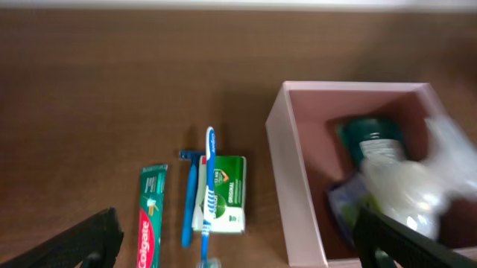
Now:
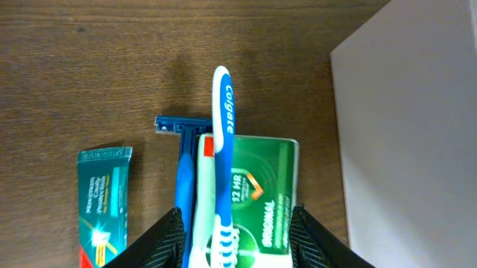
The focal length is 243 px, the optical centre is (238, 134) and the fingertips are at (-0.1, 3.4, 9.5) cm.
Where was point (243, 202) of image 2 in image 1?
[219, 183]
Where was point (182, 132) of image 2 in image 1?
[192, 157]
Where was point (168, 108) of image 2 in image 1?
[185, 148]
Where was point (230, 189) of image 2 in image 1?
[213, 177]
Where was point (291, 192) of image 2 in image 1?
[242, 178]
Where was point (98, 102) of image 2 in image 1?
[151, 146]
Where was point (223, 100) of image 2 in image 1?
[210, 139]
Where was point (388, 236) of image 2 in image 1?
[288, 192]
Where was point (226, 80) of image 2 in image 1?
[212, 131]
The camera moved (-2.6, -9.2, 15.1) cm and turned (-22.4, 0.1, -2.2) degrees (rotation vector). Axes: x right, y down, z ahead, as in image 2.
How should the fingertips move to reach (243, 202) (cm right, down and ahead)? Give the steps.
Match in image 1: (219, 183)
Lens distortion: small
Corrected for the turn = (219, 183) rotated by (22.4, -0.1, 2.2) degrees = (219, 86)
Disparity in y = 86 - 202 = -116 px
Pixels from centre = 86 - 134 = -48 px
Depth = (focal length * move down - pixels from centre * move ahead) / disparity = (243 * (-9.2) - (-48) * 15.1) / (-116) = (-2235.6 - (-724.8)) / (-116) = -1510.8 / (-116) = 13.0 cm
Right of the camera = (x - centre x) * depth / focal length = (243 - 238) * 13.0 / 243 = 0.3 cm
Down from the camera = (y - centre y) * depth / focal length = (202 - 134) * 13.0 / 243 = 3.6 cm
Offset = (right, down, depth) - fingertips = (0.3, 3.6, 13.0) - (-0.1, 3.4, 9.5) = (0.4, 0.2, 3.5) cm
Would closing now pinch that exact spot? no
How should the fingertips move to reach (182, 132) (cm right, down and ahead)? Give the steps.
Match in image 1: (192, 157)
Lens distortion: small
Corrected for the turn = (192, 157) rotated by (22.4, -0.1, 2.2) degrees = (191, 58)
Disparity in y = 58 - 132 = -74 px
Pixels from centre = 58 - 134 = -76 px
Depth = (focal length * move down - pixels from centre * move ahead) / disparity = (243 * (-9.2) - (-76) * 15.1) / (-74) = (-2235.6 - (-1147.6)) / (-74) = -1088 / (-74) = 14.7 cm
Right of the camera = (x - centre x) * depth / focal length = (182 - 238) * 14.7 / 243 = -3.4 cm
Down from the camera = (y - centre y) * depth / focal length = (132 - 134) * 14.7 / 243 = -0.1 cm
Offset = (right, down, depth) - fingertips = (-3.4, -0.1, 14.7) - (-0.1, 3.4, 9.5) = (-3.3, -3.5, 5.2) cm
Would closing now pinch that exact spot? no
